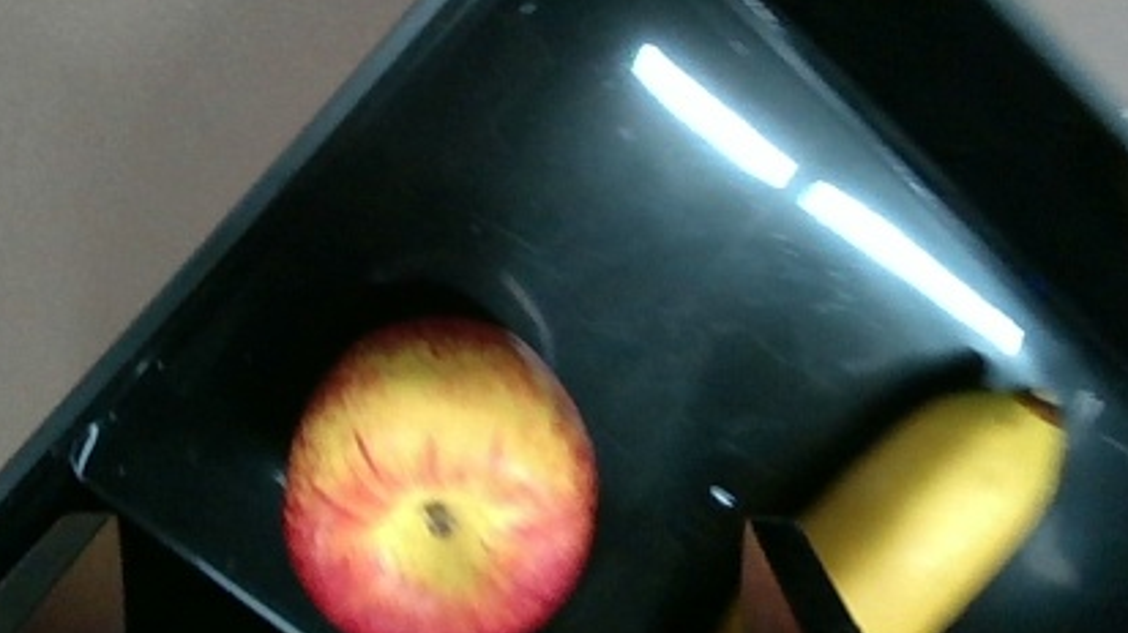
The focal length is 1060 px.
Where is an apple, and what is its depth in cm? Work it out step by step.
Position in the image: (443, 473)
Opposite edges: (288, 491), (596, 491)
Apparent span = 596 - 288 = 308 px
Real span ≈ 6.8 cm
Depth = focal length × real span / apparent span = 1060 × 6.8 / 308 = 23.4 cm
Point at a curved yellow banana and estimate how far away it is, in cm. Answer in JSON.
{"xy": [946, 495], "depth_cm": 26.7}
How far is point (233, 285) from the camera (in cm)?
27.9
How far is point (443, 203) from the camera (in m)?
0.279
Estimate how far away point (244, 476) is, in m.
0.289
